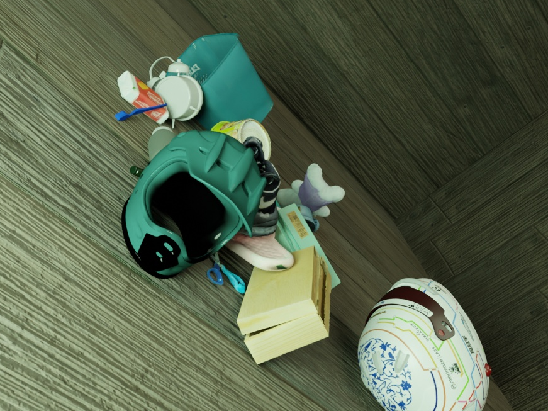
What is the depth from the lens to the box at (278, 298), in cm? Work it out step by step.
Opposite edges: (237, 323), (331, 286)
True size parallel to the image plane ≈ 16.9 cm
Size in the image = √((331 - 237)² + (323 - 286)²) = 101 px
Focal length ≈ 580 px
Distance = focal length × true size / size in the image = 580 × 16.9 / 101 = 97.0 cm
